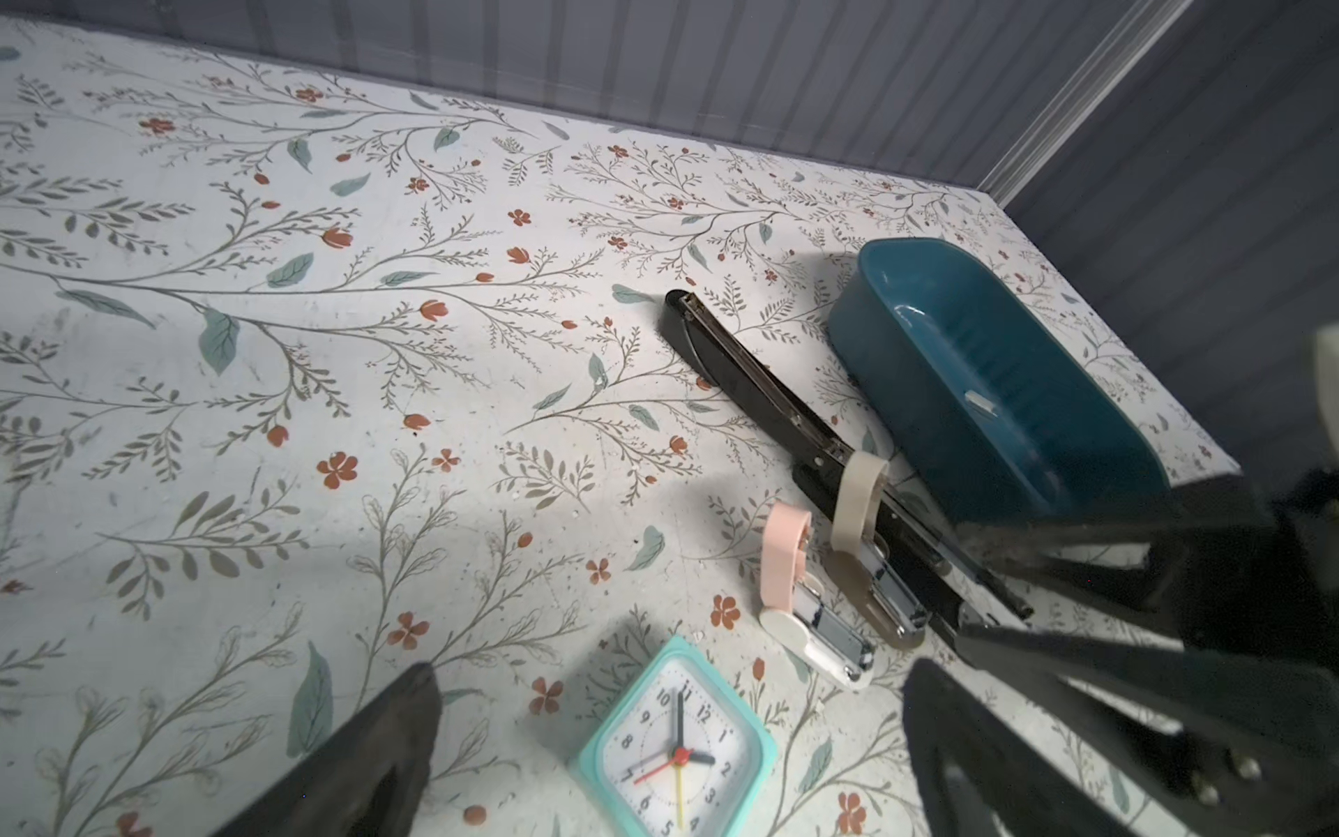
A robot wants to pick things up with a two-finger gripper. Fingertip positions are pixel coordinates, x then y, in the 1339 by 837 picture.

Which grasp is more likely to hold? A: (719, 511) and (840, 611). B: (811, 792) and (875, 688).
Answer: A

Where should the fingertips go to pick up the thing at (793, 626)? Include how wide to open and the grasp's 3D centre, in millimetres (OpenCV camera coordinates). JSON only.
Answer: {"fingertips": [[720, 511], [868, 631]], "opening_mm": 83, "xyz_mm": [57, 66, 218]}

